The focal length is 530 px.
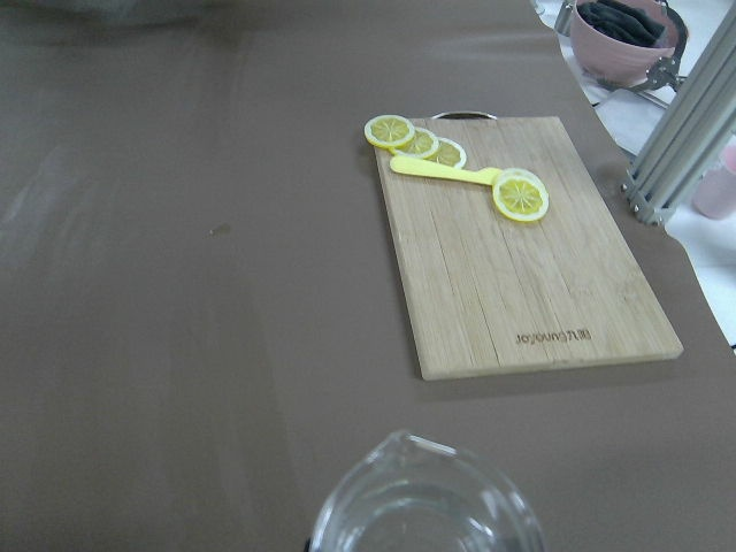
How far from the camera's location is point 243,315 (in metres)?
0.47

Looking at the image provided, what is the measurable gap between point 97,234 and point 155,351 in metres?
0.15

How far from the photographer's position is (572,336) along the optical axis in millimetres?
471

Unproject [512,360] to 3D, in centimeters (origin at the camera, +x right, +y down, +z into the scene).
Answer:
(12.1, 7.3, 45.0)

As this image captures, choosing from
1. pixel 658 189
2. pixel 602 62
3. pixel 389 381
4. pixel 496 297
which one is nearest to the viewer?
pixel 389 381

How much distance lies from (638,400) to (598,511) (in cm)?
10.8

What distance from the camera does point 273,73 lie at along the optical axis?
0.69 m

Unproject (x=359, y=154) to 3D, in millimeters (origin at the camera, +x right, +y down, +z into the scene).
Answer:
(-12, -138, 614)

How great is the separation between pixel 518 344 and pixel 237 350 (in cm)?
24.1

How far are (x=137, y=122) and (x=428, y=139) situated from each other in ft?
1.09

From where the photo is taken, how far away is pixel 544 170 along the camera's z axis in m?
0.60

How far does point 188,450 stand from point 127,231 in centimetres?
23.1

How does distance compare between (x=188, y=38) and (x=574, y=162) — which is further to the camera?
(x=188, y=38)

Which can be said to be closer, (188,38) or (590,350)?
(590,350)

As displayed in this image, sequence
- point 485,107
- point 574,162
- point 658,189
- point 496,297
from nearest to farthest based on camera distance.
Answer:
point 496,297 < point 658,189 < point 574,162 < point 485,107

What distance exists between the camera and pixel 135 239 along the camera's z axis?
51.0cm

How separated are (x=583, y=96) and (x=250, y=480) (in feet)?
2.12

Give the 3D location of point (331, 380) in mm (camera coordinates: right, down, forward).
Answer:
(-31, 88, 442)

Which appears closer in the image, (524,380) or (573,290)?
(524,380)

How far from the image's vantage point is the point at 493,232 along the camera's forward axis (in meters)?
0.54

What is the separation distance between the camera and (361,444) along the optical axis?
16.24 inches

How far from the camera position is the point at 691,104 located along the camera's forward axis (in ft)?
1.66

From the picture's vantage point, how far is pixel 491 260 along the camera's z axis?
51.5 centimetres
